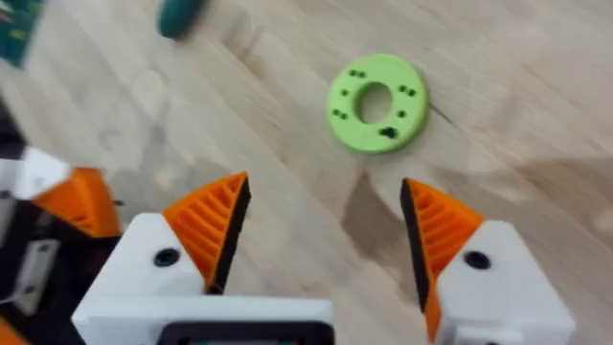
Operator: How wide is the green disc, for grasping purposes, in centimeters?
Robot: 8.8 cm.
